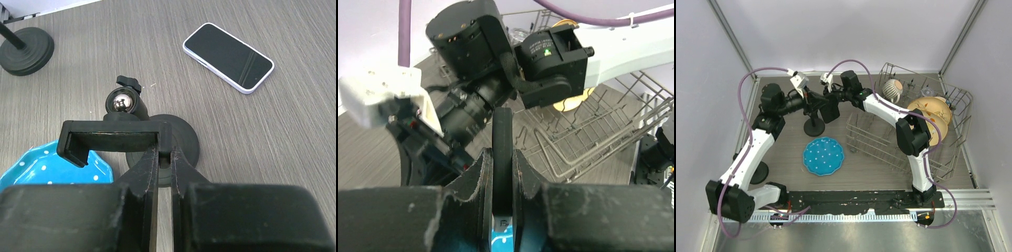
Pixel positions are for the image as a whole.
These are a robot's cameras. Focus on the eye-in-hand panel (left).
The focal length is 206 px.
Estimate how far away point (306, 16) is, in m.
0.37
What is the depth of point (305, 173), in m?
0.28
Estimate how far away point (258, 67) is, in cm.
33.5
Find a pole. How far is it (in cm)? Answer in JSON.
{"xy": [23, 50], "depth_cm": 40.5}
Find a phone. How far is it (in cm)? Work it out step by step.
Position in the image: (229, 57)
Endpoints: (194, 32), (263, 81)
Apparent size = sqrt((263 - 194)^2 + (81 - 32)^2) = 85 px
True size ≈ 15.1 cm
Distance from the camera = focal length * true size / apparent size = 206 * 15.1 / 85 = 36.6 cm
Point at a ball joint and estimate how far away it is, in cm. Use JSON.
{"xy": [123, 102], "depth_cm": 16.4}
